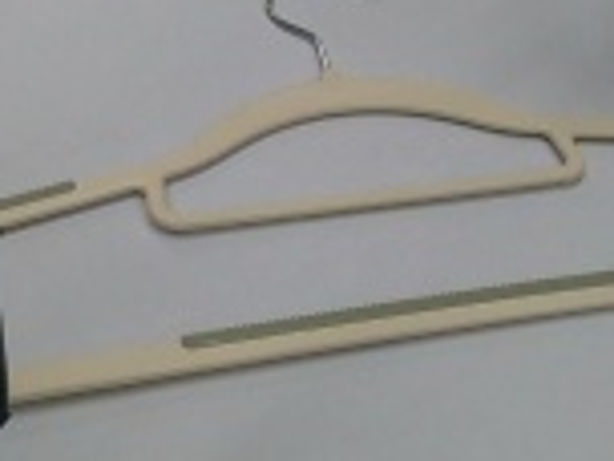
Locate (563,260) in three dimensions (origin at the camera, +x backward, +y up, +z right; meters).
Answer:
(-0.284, -0.010, 0.082)

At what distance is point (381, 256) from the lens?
28.2 centimetres

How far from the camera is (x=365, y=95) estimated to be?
33.7 centimetres

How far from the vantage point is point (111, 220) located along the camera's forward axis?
28.7cm

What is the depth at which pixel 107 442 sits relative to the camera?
23.0 cm

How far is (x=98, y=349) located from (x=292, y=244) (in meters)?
0.071

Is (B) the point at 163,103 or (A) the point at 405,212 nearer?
(A) the point at 405,212

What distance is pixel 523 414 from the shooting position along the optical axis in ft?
0.797

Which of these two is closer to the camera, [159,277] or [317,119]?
[159,277]

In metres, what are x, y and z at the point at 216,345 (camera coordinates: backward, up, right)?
(-0.252, -0.033, -0.026)

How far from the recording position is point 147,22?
1.217 ft

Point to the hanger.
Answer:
(369, 200)

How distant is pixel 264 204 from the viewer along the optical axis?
11.60 inches

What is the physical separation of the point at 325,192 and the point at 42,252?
96mm

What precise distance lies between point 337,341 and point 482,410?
0.044 metres

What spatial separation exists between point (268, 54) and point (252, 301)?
0.131 metres

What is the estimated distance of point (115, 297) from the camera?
0.264 meters

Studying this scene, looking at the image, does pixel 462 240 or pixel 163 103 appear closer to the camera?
pixel 462 240
